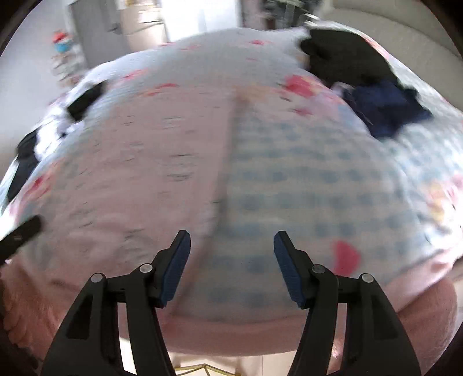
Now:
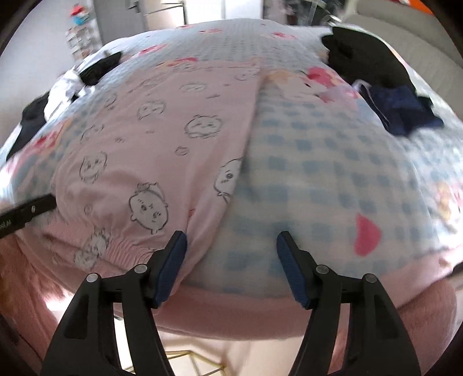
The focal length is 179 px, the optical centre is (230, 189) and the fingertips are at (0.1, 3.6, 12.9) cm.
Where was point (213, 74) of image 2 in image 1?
[190, 101]
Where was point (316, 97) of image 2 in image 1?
[294, 112]
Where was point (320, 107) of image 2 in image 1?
[298, 124]
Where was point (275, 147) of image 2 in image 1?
[250, 181]
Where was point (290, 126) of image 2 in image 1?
[267, 155]
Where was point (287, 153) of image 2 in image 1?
[262, 186]
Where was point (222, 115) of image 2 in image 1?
[199, 149]
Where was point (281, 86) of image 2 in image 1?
[258, 105]
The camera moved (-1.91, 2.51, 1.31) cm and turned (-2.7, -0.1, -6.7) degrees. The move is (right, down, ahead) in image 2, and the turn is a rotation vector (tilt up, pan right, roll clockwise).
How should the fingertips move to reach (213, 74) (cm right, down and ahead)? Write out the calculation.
Match in image 1: (190, 101)
Lens distortion: too large to triangulate
Depth by eye ≈ 25.1 cm
Right of the camera ≈ -2.8 cm
Down from the camera ≈ -19.1 cm
From the fingertips = (right, down, depth) - fingertips = (-2.8, -19.1, 25.1) - (0.1, 3.6, 12.9) = (-2.9, -22.7, 12.2) cm
Would closing now pinch that exact spot? no
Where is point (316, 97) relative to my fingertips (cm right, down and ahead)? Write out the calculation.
Match in image 1: (294, 112)
Lens distortion: too large to triangulate
Depth by eye ≈ 22.4 cm
Right of the camera ≈ 13.2 cm
Down from the camera ≈ -14.1 cm
From the fingertips = (right, down, depth) - fingertips = (13.2, -14.1, 22.4) - (0.1, 3.6, 12.9) = (13.1, -17.7, 9.5) cm
Would closing now pinch that exact spot? no
